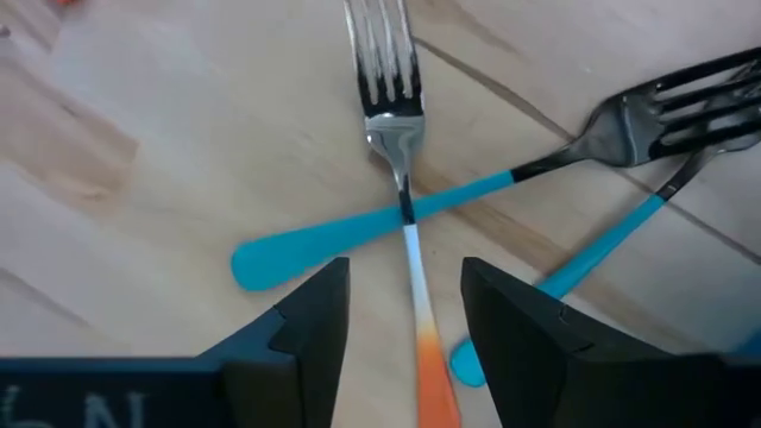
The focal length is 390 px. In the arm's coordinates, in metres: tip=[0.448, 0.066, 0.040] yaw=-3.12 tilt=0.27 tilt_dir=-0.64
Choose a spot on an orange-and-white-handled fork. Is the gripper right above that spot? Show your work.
Orange-and-white-handled fork: pixel (420, 291)
Where the gripper would land: (429, 242)
Error right in the image ≈ -0.002 m
Error up in the image ≈ -0.020 m
Image right, in the arm's axes = (cos(yaw), sin(yaw)) = (cos(-3.12), sin(-3.12)) = (-1.000, -0.022)
Image up, in the arm's axes = (-sin(yaw), cos(yaw)) = (0.022, -1.000)
Move = error right × image right + error up × image up = -0.002 × (-1.000, -0.022) + (-0.020) × (0.022, -1.000) = (0.002, 0.020) m
New position = tip + move = (0.448, 0.066) + (0.002, 0.020) = (0.450, 0.086) m
Length of the move = √(0.002² + 0.020²) = 0.02010 m
Lined up (within 0.02 m)? 0.02010 ≥ 0.02, so no
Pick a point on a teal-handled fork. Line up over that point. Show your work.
Teal-handled fork: pixel (345, 238)
Where the gripper would land: (429, 242)
Error right in the image ≈ -0.032 m
Error up in the image ≈ 0.001 m
Image right, in the arm's axes = (cos(yaw), sin(yaw)) = (cos(-3.12), sin(-3.12)) = (-1.000, -0.022)
Image up, in the arm's axes = (-sin(yaw), cos(yaw)) = (0.022, -1.000)
Move = error right × image right + error up × image up = -0.032 × (-1.000, -0.022) + 0.001 × (0.022, -1.000) = (0.032, 0.000) m
New position = tip + move = (0.448, 0.066) + (0.032, 0.000) = (0.480, 0.066) m
Length of the move = √(0.032² + 0.000²) = 0.032 m
Lined up to begin with (within 0.02 m)? 0.032 ≥ 0.02, so no
